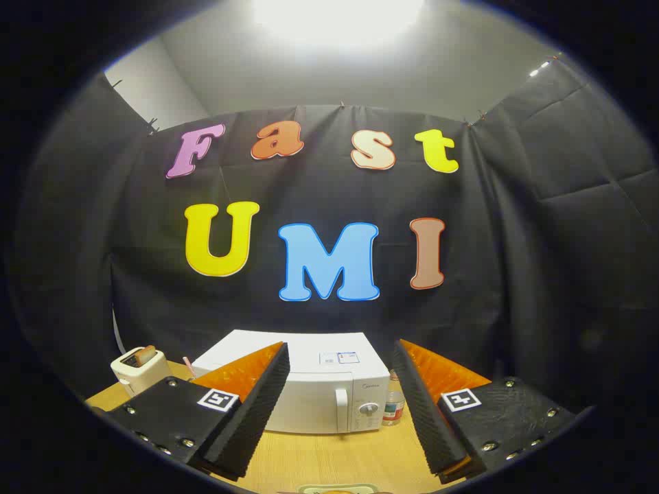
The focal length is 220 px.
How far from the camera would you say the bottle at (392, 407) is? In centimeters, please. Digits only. 34.5
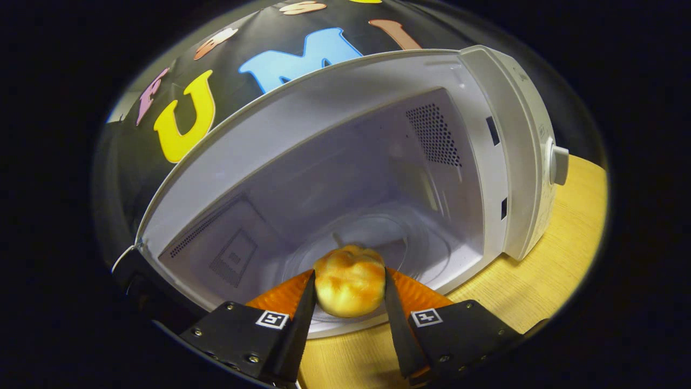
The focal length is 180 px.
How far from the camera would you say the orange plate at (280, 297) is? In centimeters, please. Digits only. 9.0
